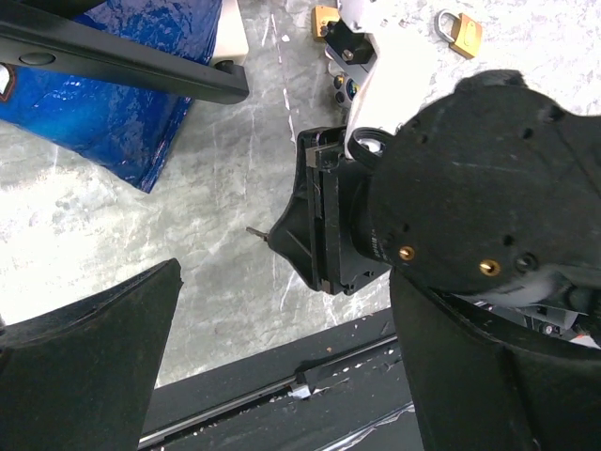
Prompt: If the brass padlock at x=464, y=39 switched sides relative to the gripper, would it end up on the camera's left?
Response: yes

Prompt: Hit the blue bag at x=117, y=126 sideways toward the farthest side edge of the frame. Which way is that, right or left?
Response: right

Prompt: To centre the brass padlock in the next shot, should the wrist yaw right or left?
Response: right

